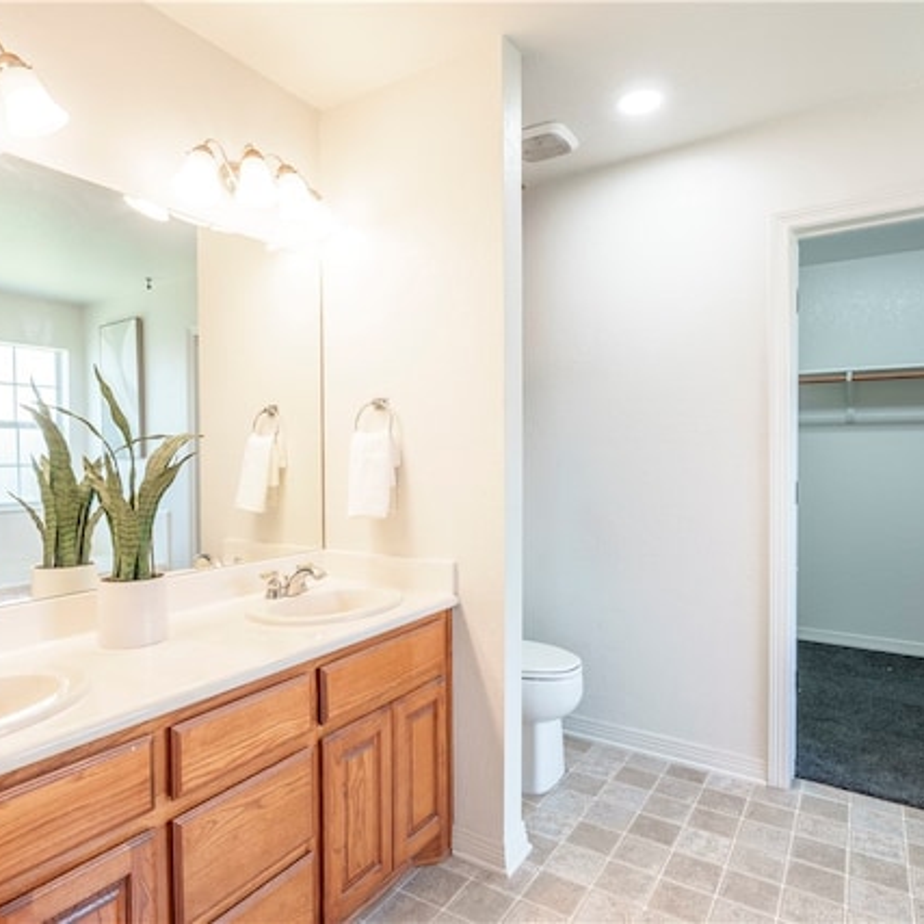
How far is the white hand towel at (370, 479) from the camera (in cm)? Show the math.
Edges: (376, 430), (369, 518)
Physical span ≈ 27.7 cm
Span in pixels = √((376 - 369)² + (518 - 430)²) = 88 px
Focal length ≈ 620 px
Depth = focal length × physical span / span in pixels = 620 × 27.7 / 88 = 195.2 cm
